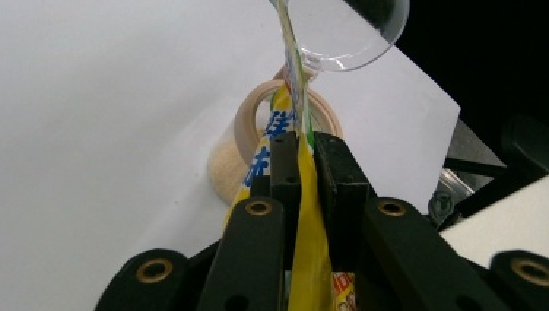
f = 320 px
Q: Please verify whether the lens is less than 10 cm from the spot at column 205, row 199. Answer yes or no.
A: no
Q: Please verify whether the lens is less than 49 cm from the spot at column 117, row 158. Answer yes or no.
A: yes
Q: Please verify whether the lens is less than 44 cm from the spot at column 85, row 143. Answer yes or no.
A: yes
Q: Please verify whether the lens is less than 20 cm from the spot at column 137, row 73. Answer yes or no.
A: no
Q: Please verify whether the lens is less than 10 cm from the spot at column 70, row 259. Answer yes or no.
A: no
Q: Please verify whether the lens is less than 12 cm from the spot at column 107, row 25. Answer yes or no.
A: no
